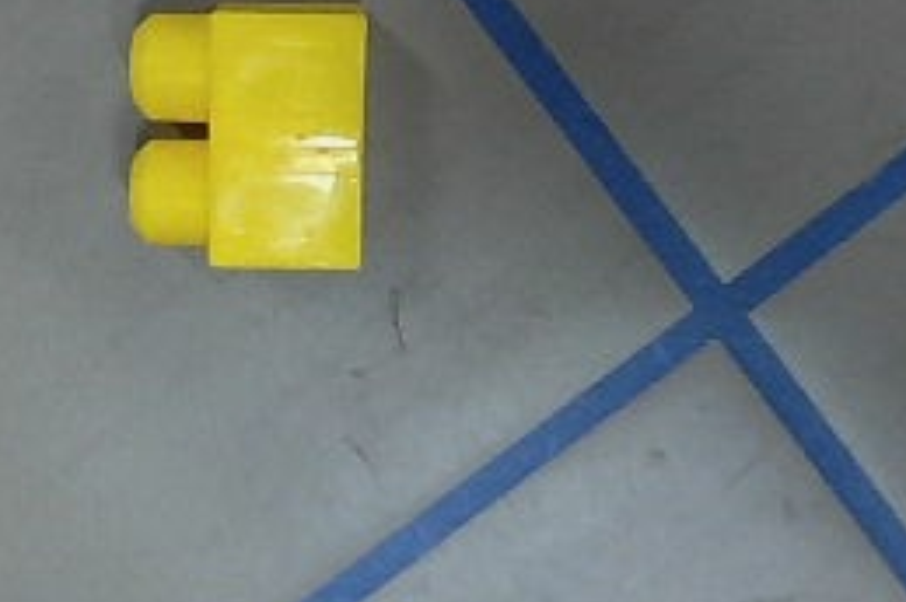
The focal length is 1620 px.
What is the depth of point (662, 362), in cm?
43.1
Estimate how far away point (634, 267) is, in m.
0.427
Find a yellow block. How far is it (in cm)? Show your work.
Location: (267, 78)
Endpoints: (248, 8), (248, 267)
Span in pixels = 267 - 8 = 259 px
Real span: about 6.2 cm
Distance from the camera = focal length * real span / span in pixels = 1620 * 6.2 / 259 = 38.8 cm
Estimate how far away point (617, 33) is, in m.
0.418
